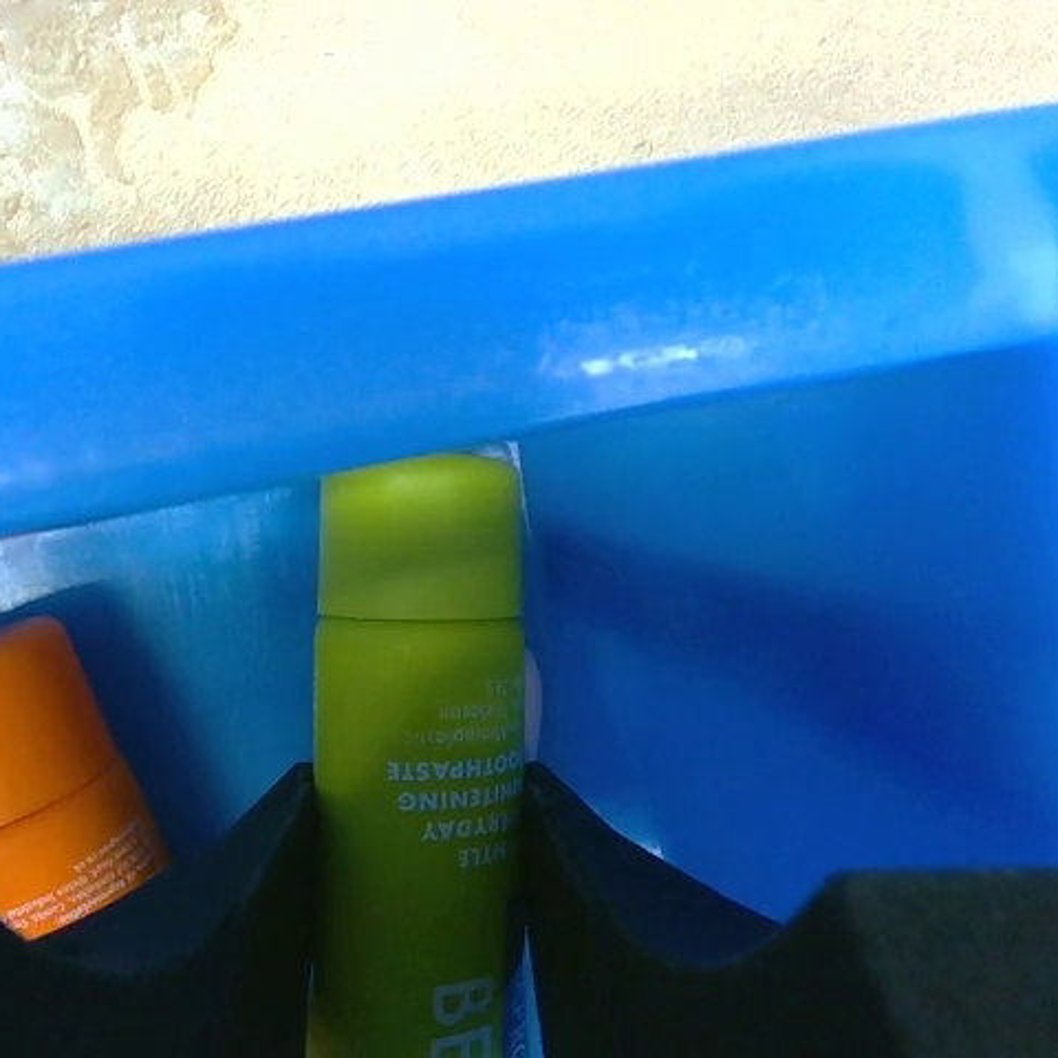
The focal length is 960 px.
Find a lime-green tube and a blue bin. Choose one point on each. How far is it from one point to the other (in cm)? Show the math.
Lime-green tube: pixel (422, 516), depth ~ 11.2 cm
Blue bin: pixel (942, 508), depth ~ 6.2 cm
Gap across the image ~ 3.5 cm
Depth gap = 11.2 - 6.2 = 5.0 cm
Distance = sqrt(gap across the image**2 + depth gap**2) = sqrt(3.5**2 + 5.0**2) = 6.1 cm
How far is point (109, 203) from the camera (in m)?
0.146
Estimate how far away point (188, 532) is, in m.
0.148
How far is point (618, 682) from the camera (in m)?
0.137
